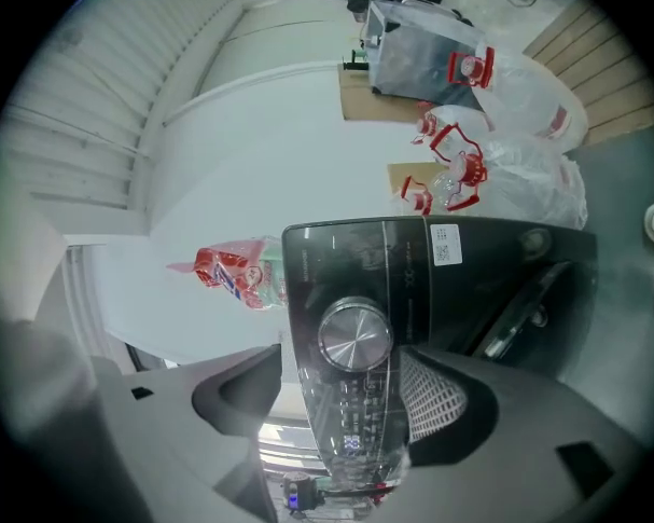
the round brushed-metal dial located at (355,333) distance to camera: 0.126 m
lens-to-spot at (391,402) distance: 0.137 m
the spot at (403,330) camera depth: 0.136 m
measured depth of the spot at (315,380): 0.149 m
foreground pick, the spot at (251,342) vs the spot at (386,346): the spot at (386,346)
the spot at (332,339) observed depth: 0.128 m
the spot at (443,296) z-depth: 0.131 m
